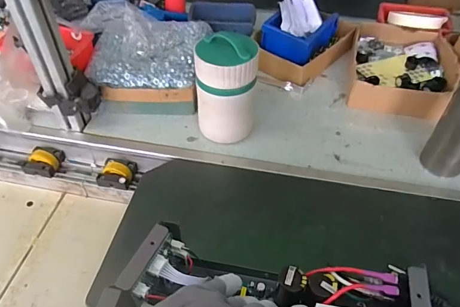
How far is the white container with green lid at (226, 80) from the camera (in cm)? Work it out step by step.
Edges: (227, 31), (220, 143)
True size ~ 17.8 cm
Size in the image = sqrt((227 - 220)**2 + (143 - 31)**2) = 112 px
Focal length ~ 370 px
Distance from the camera = focal length * true size / size in the image = 370 * 17.8 / 112 = 58.8 cm
